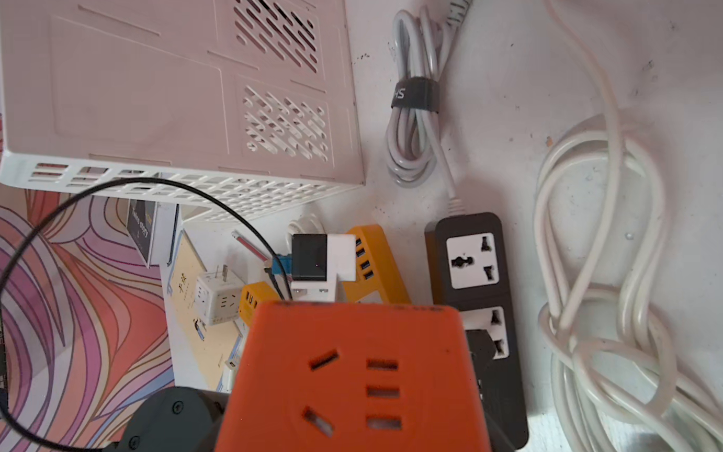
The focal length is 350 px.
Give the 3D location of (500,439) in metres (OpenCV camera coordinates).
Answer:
(0.032, 0.046, 0.081)

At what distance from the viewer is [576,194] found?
24.7 cm

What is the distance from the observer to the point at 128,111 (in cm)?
20.9

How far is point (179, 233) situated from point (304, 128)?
497 millimetres

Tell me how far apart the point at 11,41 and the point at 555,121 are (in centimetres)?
32.2

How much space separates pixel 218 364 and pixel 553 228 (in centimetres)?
55.6

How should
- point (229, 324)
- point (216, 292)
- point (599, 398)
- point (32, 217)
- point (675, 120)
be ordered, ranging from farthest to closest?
point (32, 217) > point (229, 324) > point (216, 292) > point (675, 120) > point (599, 398)

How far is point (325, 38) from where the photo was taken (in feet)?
1.162

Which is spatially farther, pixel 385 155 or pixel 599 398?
pixel 385 155

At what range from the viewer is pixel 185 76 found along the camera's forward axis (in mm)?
240

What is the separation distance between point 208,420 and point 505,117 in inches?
10.90

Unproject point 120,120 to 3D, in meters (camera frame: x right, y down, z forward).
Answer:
(-0.143, -0.058, 0.204)

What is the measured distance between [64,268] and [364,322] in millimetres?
859

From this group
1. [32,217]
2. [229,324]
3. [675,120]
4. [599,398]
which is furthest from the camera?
[32,217]

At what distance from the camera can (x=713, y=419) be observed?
19.6 centimetres

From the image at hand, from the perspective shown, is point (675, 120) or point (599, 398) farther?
point (675, 120)

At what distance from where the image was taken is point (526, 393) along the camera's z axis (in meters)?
0.270

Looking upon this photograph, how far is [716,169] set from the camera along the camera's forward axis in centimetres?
20.4

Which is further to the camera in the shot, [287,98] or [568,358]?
[287,98]

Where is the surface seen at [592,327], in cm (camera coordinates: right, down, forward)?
(15.4, 6.4, 23.9)

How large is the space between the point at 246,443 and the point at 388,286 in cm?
25.9

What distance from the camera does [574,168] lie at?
248mm

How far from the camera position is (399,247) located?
34.5 centimetres
